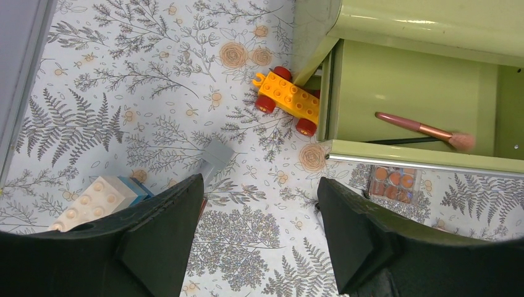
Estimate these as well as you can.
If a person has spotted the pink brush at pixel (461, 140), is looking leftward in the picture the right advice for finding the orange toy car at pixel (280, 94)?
yes
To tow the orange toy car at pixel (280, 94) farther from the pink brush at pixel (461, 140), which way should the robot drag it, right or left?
left
